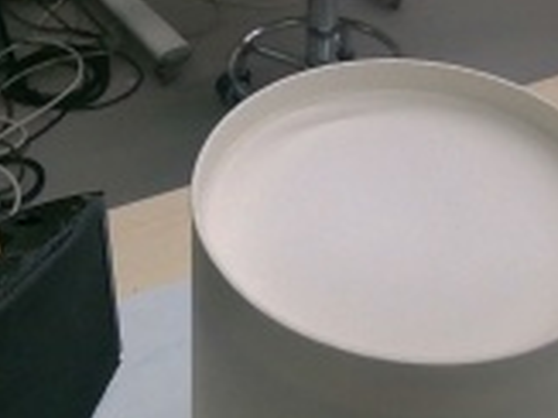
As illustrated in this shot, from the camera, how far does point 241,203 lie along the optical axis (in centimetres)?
8.9

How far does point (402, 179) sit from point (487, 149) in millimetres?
13

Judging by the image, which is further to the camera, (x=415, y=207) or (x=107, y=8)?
(x=107, y=8)

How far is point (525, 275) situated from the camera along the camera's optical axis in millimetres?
80

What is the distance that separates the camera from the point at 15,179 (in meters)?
1.298

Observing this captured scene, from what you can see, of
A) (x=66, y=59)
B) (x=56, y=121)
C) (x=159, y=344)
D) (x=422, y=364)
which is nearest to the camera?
(x=422, y=364)

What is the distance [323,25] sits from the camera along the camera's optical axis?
1.261 metres

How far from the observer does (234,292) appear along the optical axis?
0.079 meters

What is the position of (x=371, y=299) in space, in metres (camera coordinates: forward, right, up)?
(0.078, 0.010, -0.010)

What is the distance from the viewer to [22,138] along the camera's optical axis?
4.583ft

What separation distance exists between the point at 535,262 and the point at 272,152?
0.036m

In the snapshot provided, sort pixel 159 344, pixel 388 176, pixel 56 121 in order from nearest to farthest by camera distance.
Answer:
pixel 388 176 < pixel 159 344 < pixel 56 121

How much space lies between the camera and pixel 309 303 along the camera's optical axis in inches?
3.05

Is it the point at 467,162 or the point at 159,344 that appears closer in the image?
the point at 467,162

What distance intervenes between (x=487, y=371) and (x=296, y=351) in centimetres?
1.9

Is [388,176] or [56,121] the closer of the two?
[388,176]

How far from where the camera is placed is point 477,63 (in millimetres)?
1569

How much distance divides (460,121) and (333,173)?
21 millimetres

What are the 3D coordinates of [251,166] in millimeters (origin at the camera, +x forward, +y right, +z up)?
(94, -3, 5)

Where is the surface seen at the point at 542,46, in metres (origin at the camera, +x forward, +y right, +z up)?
(1.622, 0.587, 0.361)

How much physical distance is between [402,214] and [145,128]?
1374mm

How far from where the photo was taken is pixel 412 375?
0.072 meters
